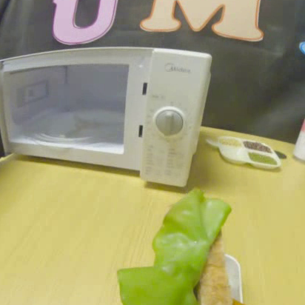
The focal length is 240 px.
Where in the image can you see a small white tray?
(237, 276)

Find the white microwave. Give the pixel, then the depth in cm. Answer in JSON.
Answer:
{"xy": [169, 115], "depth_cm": 33.9}

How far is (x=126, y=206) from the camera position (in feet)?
1.17

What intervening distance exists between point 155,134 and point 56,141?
8.51 inches

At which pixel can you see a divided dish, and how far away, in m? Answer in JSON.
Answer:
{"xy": [248, 151], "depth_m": 0.577}

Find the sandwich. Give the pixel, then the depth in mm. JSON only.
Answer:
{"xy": [216, 300], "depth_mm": 87}

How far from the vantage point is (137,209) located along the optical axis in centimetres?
34.9

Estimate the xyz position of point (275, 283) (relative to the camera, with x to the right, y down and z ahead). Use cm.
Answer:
(14.8, 17.5, 21.8)

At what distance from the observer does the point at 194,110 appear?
33.6 cm

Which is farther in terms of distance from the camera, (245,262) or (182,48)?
(182,48)

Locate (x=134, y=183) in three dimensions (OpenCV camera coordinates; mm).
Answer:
(-32, 62, 414)

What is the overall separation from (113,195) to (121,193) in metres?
0.01

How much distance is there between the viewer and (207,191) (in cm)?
40.9

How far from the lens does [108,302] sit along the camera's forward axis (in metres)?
0.20

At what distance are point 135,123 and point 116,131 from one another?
8.8 centimetres

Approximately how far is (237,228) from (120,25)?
72.6 cm

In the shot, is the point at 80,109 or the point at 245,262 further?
the point at 80,109

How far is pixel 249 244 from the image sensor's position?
0.28m

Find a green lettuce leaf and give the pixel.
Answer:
(169,278)

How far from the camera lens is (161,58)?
1.019 feet

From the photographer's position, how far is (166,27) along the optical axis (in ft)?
2.07

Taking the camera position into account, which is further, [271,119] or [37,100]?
[271,119]
